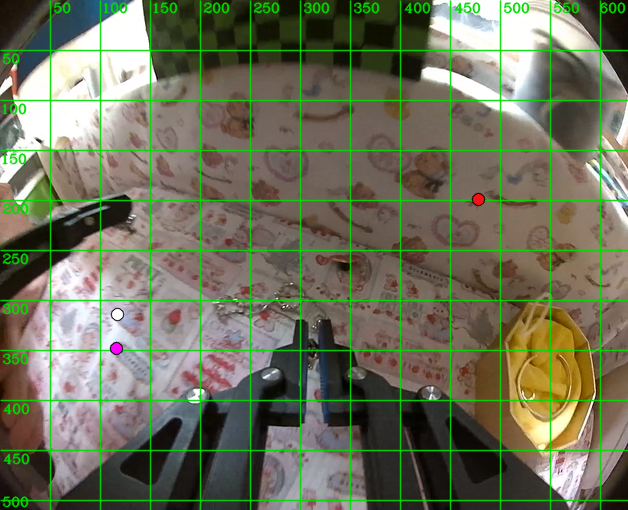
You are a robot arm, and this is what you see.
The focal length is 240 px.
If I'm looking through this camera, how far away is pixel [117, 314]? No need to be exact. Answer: 0.15 meters
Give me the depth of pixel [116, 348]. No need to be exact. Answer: 0.13 meters
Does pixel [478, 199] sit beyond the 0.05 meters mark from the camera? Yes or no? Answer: yes
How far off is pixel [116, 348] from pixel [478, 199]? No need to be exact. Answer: 0.28 meters
